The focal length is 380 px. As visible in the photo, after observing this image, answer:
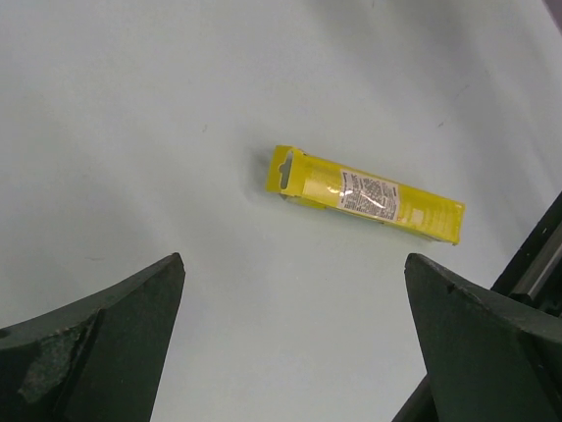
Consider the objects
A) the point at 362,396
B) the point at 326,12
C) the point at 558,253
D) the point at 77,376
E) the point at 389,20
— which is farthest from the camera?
the point at 558,253

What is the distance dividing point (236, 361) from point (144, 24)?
0.835 feet

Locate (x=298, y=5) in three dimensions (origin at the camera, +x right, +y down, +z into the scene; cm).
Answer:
(1.6, -18.1, 33.8)

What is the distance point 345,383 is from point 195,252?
0.530 feet

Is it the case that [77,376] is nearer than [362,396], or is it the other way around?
[77,376]

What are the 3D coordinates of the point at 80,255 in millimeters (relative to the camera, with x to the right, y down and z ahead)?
(-128, 29, 249)

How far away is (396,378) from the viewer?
0.326 metres

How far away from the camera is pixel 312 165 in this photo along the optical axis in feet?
0.926

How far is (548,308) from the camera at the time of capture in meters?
0.399

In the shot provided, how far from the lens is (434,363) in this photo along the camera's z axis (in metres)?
0.117

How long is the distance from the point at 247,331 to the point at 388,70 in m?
0.273

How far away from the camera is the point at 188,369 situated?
0.263 meters

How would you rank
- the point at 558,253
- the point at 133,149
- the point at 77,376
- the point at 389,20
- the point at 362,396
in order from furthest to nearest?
the point at 558,253 > the point at 389,20 > the point at 362,396 > the point at 133,149 > the point at 77,376

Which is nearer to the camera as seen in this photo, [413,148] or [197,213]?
[197,213]

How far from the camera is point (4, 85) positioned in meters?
0.246

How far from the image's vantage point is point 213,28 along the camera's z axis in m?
0.305

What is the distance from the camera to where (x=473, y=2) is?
429 mm

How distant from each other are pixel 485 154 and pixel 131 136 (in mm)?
351

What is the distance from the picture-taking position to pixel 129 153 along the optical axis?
26.9 centimetres

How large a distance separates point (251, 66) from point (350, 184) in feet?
0.413

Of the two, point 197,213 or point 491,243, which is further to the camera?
point 491,243

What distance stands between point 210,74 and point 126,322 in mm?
239

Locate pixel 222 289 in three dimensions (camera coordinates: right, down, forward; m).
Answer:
(-0.043, 0.057, 0.279)
